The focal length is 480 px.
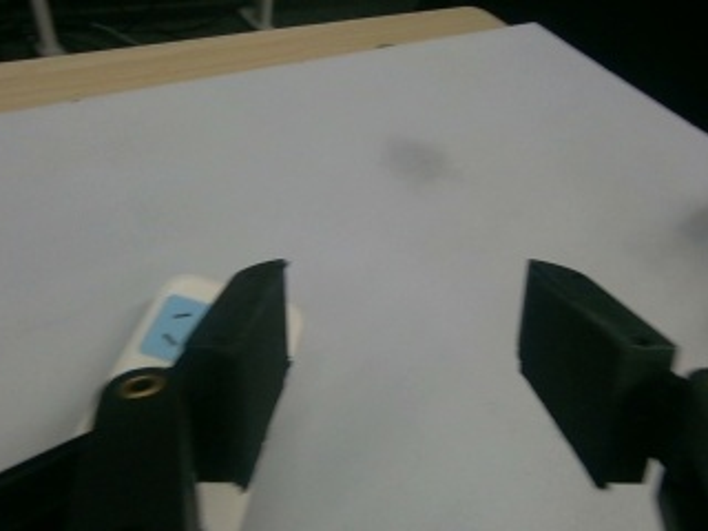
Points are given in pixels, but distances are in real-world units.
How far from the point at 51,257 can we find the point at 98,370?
78mm

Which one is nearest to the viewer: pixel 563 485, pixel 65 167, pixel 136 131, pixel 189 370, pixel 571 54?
pixel 189 370

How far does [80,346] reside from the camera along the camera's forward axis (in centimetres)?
23.6

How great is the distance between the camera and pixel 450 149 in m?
0.415

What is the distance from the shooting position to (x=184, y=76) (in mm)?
418

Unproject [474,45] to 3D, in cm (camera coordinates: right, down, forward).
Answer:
(14.3, -26.1, 56.3)

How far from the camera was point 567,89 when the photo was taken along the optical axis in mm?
546

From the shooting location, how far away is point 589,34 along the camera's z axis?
67.8 centimetres

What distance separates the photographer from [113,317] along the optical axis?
0.250 meters

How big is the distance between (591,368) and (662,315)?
32.3 centimetres

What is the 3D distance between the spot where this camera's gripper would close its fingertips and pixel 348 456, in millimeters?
146

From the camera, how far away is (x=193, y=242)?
0.292m

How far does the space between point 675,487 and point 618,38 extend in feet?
2.507

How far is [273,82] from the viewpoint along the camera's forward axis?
41.9 cm

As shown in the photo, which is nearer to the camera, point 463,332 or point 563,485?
point 563,485

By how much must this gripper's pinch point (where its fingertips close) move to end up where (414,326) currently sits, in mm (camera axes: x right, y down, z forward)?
(24, 30, 175)

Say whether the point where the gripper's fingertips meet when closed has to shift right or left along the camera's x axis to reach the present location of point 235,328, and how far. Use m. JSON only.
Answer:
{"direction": "left", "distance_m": 0.031}

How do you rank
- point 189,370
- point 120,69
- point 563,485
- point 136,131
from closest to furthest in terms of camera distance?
point 189,370
point 563,485
point 136,131
point 120,69

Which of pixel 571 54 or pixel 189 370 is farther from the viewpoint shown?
pixel 571 54

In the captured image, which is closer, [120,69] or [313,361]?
[313,361]

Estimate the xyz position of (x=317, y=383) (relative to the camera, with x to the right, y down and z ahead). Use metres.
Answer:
(-0.019, 0.062, 0.251)

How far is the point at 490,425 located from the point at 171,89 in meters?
0.338

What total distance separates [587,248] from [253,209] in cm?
25.5

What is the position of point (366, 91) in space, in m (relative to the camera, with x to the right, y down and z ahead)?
(0.012, -0.161, 0.444)

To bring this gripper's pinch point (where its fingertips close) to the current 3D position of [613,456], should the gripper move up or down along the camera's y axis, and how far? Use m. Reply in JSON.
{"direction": "down", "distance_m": 0.023}

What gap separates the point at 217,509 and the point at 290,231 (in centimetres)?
17.7

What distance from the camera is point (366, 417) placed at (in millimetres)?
244
